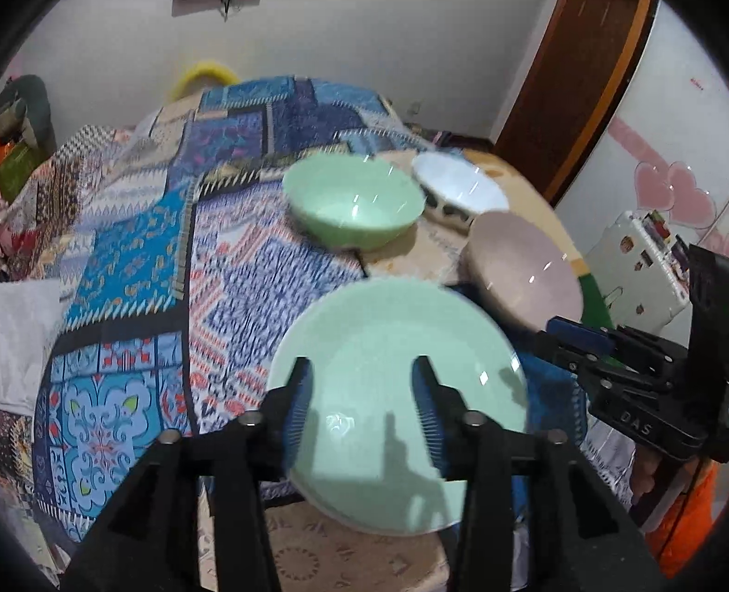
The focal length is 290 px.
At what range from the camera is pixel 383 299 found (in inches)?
8.83

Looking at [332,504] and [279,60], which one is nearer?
[332,504]

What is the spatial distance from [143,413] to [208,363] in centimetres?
7.4

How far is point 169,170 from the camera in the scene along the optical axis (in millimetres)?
395

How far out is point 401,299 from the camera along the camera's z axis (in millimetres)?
228

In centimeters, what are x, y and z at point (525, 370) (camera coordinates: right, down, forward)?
(15.0, 7.0, 23.0)

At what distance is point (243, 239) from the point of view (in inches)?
10.46

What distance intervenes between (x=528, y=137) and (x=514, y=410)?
219.2 cm

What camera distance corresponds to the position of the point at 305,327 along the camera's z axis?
196mm

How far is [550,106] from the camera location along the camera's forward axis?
1.329 meters

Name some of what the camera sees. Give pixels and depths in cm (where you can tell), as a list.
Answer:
- blue patchwork cloth [146, 253]: 23.7 cm
- mint green plate [391, 392]: 19.7 cm
- wooden door [580, 86]
- pink bowl [525, 267]: 30.8 cm
- white cabinet [641, 267]

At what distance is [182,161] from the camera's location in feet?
1.371

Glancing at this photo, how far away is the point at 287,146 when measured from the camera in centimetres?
48.9

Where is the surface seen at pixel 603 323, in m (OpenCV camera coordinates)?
(0.339, 0.039, 0.297)

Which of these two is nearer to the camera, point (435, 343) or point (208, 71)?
point (435, 343)

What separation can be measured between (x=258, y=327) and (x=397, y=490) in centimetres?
15.8

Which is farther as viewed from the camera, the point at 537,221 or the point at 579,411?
the point at 537,221

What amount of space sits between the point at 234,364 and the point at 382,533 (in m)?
0.158
